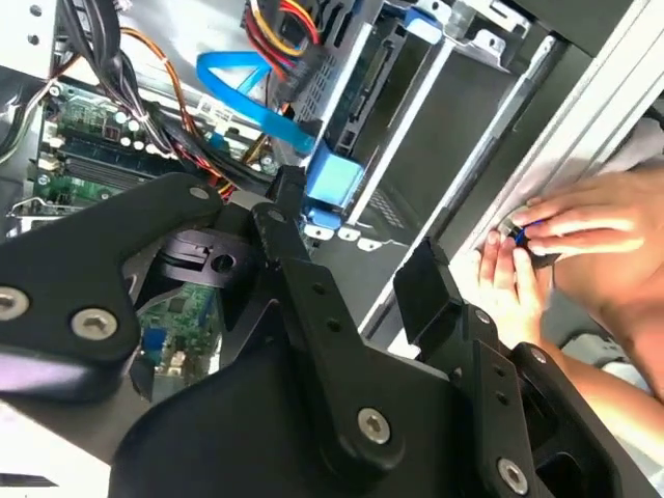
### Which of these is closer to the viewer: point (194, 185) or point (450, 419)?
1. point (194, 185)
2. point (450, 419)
2

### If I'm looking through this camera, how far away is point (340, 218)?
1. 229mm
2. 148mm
1

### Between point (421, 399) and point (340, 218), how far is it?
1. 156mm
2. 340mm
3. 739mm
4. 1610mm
1

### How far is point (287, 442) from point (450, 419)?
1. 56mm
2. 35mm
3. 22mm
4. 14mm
2

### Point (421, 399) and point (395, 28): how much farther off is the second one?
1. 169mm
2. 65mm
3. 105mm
3

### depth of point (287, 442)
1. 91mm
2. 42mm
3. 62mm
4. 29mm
3

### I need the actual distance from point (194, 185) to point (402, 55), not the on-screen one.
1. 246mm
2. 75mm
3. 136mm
3

